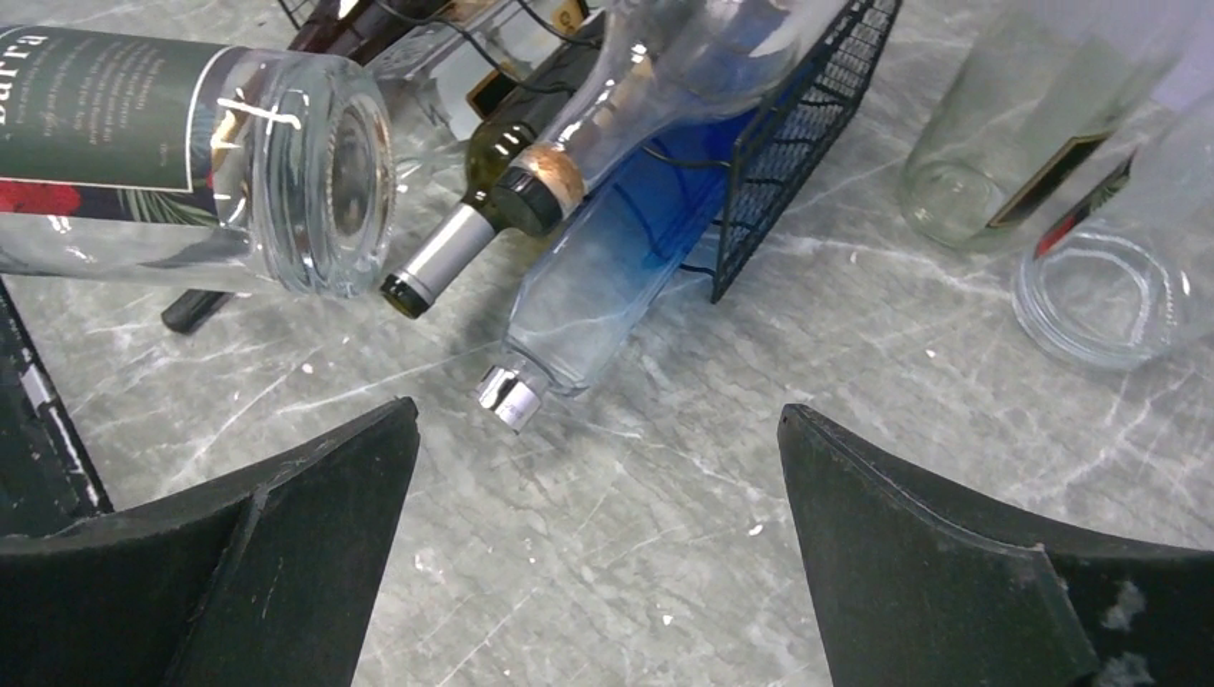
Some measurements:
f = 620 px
A gripper closing on the black cap located at 520,193 needs an opening of about 1.1 in.
The depth of the black cap located at 520,193 is 9.0 in.
